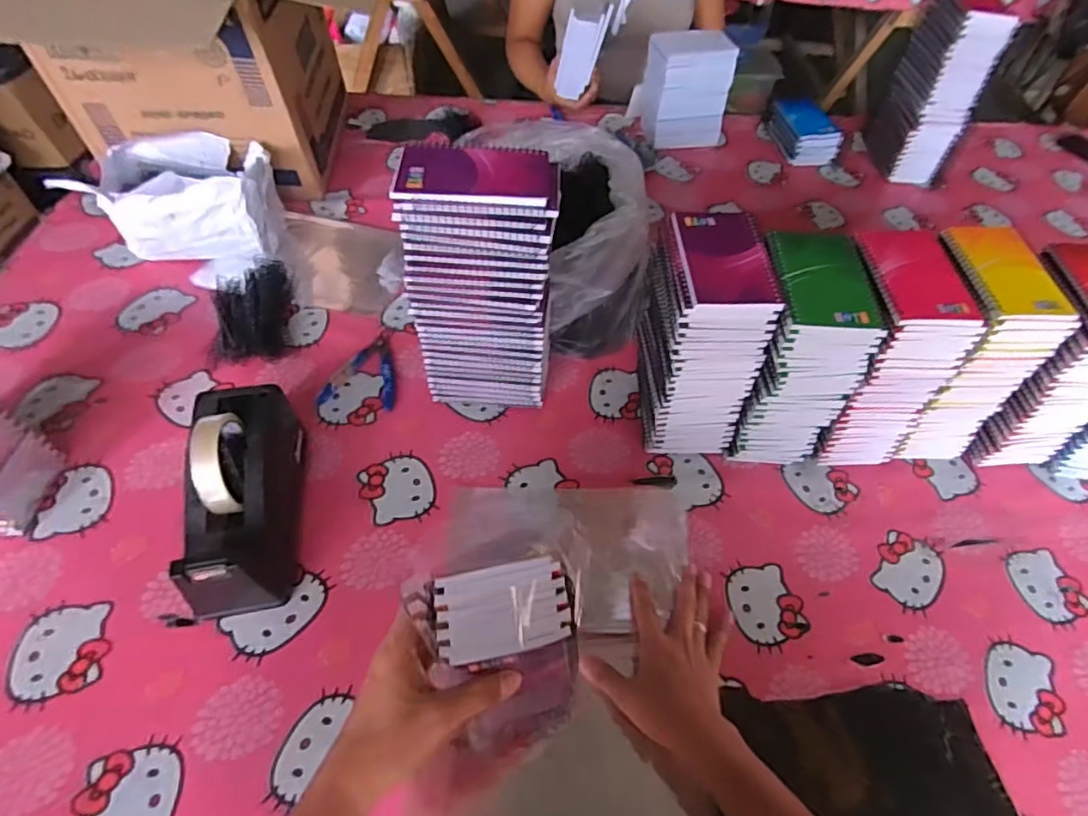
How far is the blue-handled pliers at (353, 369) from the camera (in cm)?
72.5
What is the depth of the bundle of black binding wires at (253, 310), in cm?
75.0
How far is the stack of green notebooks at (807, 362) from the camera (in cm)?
63.9
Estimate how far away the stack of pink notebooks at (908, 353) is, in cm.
65.6
